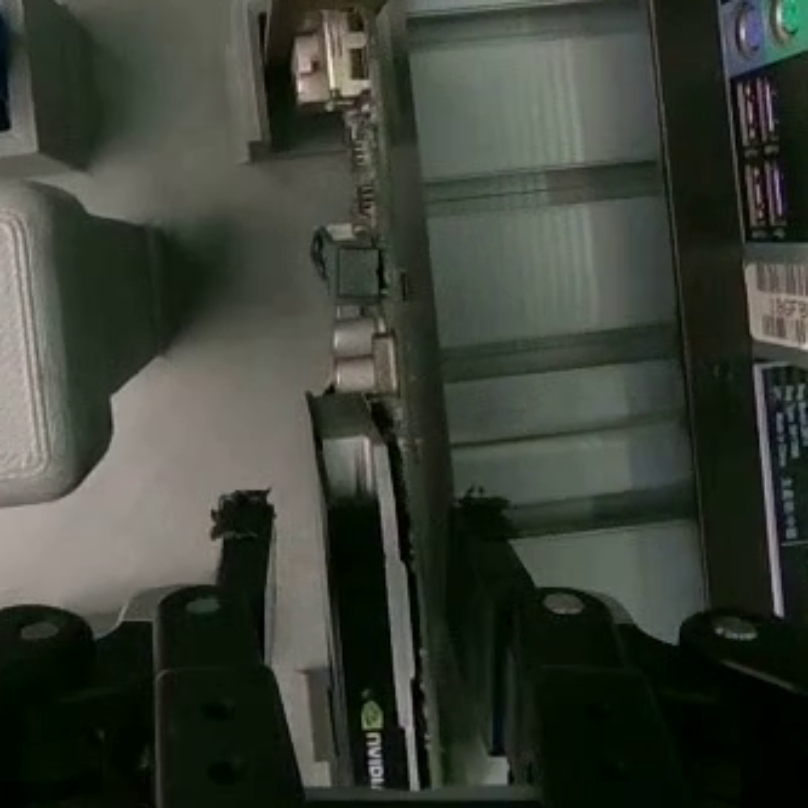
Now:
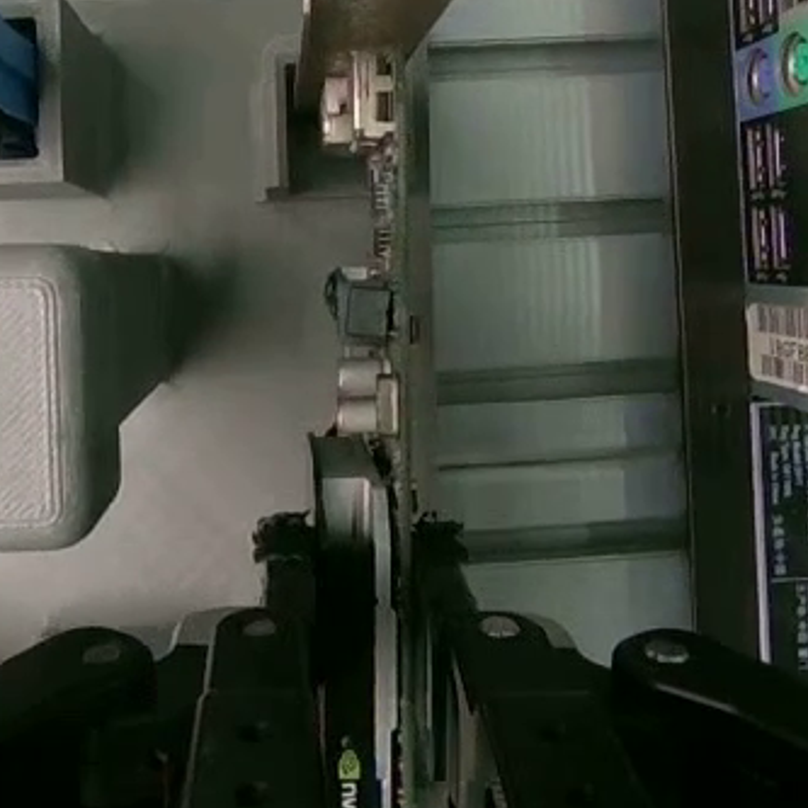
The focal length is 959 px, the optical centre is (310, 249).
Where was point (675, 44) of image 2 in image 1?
[659, 1]
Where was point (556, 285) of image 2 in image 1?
[550, 254]
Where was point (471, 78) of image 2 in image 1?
[454, 47]
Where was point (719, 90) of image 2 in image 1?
[706, 46]
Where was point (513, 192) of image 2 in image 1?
[501, 162]
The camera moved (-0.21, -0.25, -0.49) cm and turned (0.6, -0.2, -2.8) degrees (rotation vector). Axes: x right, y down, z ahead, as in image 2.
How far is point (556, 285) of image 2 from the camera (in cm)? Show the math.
Same point in image 1: (550, 254)
Lens distortion: small
With the camera's turn undone = (550, 254) rotated by (-0.6, 0.2, 2.8) degrees = (553, 276)
Shift in y = 276 - 285 = -9 px, too small to triangulate
Estimated depth: about 23.3 cm
